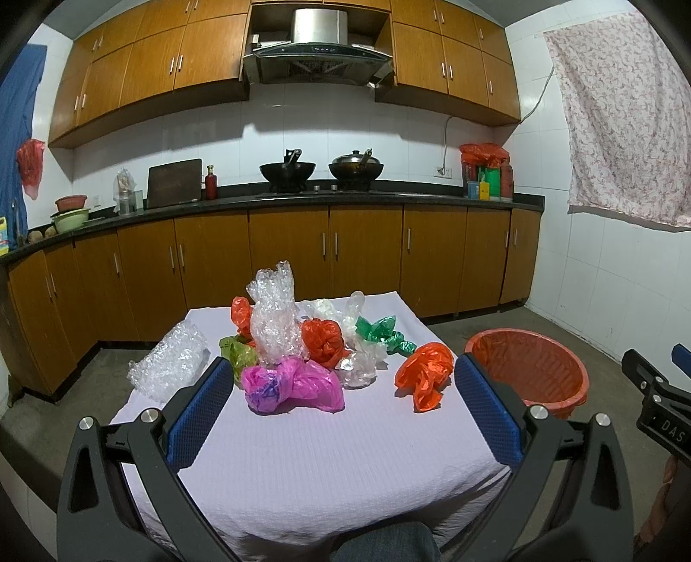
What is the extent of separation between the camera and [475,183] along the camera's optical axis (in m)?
1.723

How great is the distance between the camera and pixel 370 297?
0.717 m

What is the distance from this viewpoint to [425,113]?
1.691 metres

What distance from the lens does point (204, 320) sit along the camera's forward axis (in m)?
0.587

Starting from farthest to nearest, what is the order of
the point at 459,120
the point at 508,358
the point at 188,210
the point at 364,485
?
the point at 459,120 → the point at 188,210 → the point at 508,358 → the point at 364,485

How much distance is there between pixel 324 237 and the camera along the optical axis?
1.260 meters

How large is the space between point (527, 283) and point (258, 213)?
187.2cm

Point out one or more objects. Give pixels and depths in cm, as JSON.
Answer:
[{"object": "orange bag", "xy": [426, 373], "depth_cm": 33.3}, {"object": "green bag", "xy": [381, 332], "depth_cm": 46.3}, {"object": "red bag", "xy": [322, 341], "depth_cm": 38.0}, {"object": "pink bag", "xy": [293, 384], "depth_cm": 33.2}, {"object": "white cloth", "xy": [328, 454], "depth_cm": 26.4}]

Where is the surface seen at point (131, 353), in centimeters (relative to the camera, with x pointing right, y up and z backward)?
(-128.2, -43.7, -117.5)

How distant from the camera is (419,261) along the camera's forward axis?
140.7 centimetres

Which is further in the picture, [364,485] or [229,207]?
[229,207]

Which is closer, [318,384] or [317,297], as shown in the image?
[318,384]

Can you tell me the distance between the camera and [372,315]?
623 mm

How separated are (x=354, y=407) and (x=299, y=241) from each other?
0.994m

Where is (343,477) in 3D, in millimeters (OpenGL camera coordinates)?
(-1, -212, -232)

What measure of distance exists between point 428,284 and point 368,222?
0.503m

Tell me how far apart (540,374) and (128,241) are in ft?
5.639

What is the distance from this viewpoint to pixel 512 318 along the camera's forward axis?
5.203 ft
